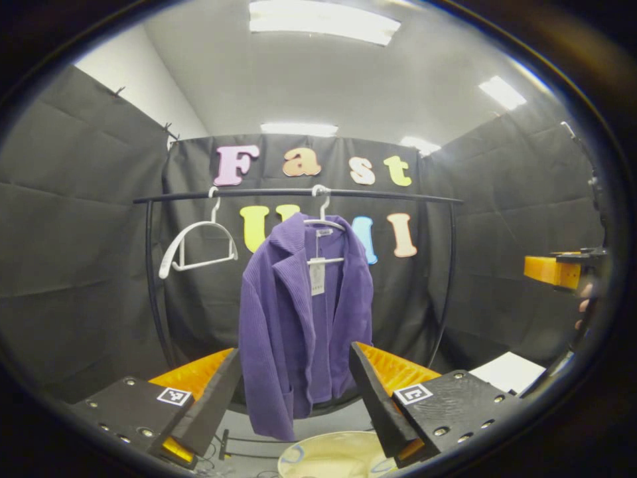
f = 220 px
From the lens, the black rail at [295, 192] is about 502 millimetres away.
The camera's distance to pixel [187, 242] is greater than its distance to the purple jacket at [298, 318] by 622 millimetres.
From the camera's viewpoint, the closer of pixel [328, 306] and pixel [401, 330] is pixel [328, 306].
The z-distance from the camera to pixel [249, 280] is 338 millimetres.
The depth of pixel [394, 188] is 1200 millimetres.
Measured from the camera, pixel [191, 198] is 449 millimetres away.
The purple jacket at [298, 318] and the black rail at [295, 192] are 328 millimetres apart.
